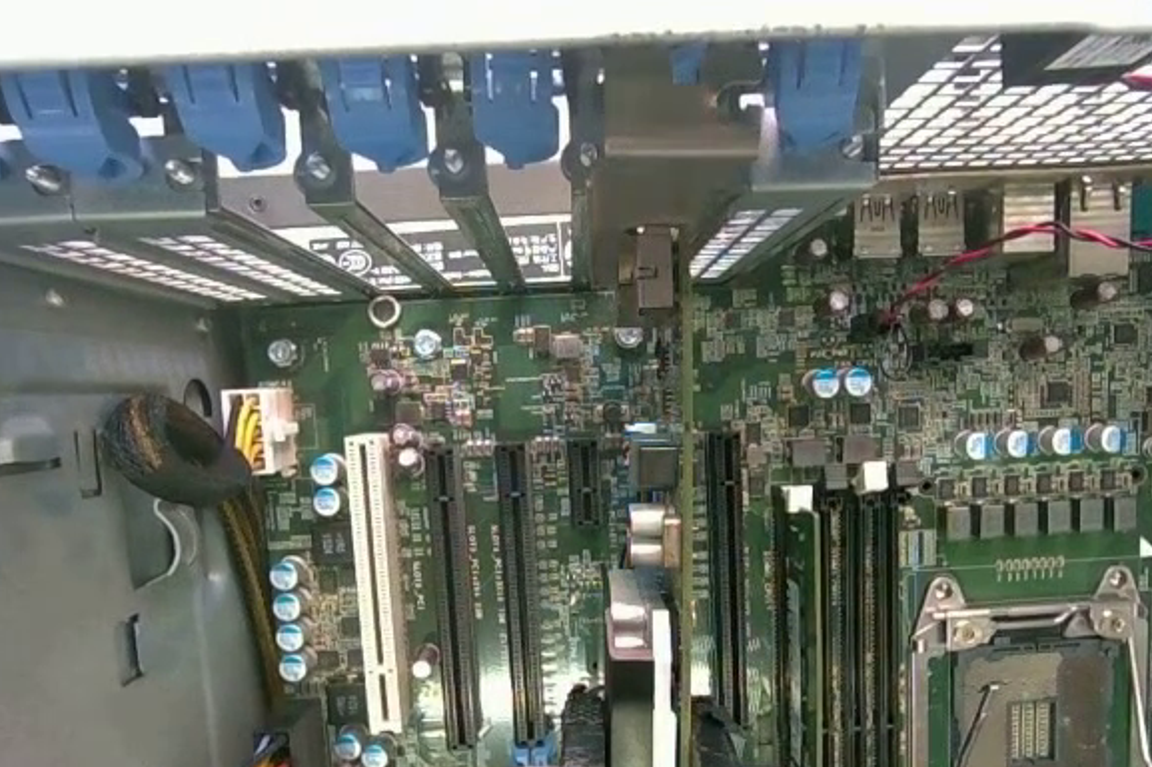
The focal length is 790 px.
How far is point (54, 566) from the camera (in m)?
0.152
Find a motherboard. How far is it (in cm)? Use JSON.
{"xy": [925, 390], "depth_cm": 23.4}
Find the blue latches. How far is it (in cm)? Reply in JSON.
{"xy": [376, 100], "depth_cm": 10.4}
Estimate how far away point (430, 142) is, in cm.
11.6
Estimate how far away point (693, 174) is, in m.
0.123
